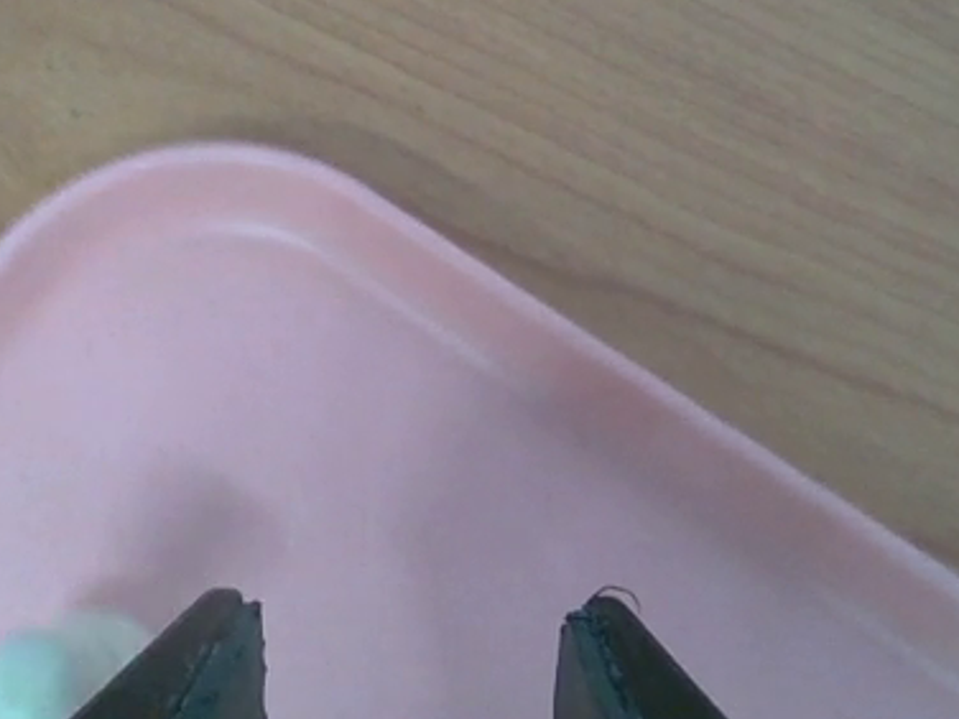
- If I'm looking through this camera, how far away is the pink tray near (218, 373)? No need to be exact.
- About 135 mm
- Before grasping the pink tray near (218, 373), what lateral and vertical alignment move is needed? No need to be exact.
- Left: 28 mm, up: 4 mm
